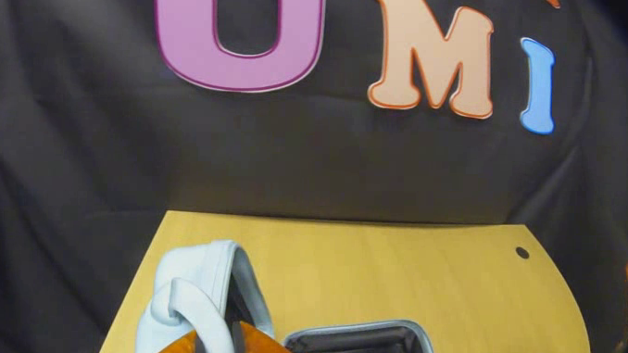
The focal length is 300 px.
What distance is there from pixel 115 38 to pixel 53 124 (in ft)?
0.82

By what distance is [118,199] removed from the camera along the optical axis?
550mm

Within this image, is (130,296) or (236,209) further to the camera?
(236,209)

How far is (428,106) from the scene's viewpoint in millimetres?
564

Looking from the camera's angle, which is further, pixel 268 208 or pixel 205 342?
pixel 268 208

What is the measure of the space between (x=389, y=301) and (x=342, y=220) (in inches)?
10.09

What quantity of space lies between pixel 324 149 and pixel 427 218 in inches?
14.44

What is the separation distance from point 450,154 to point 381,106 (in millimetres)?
226

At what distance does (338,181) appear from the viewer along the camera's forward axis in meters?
0.63

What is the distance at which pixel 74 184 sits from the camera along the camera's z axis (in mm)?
493

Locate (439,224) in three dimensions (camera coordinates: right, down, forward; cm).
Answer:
(35.3, 13.6, 75.9)

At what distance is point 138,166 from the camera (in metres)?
0.52

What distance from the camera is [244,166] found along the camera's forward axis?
572mm

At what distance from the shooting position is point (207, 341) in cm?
10.1

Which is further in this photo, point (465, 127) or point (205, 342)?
point (465, 127)

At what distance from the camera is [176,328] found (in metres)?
0.12

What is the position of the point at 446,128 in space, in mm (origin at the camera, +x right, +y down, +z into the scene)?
(298, -121, 600)
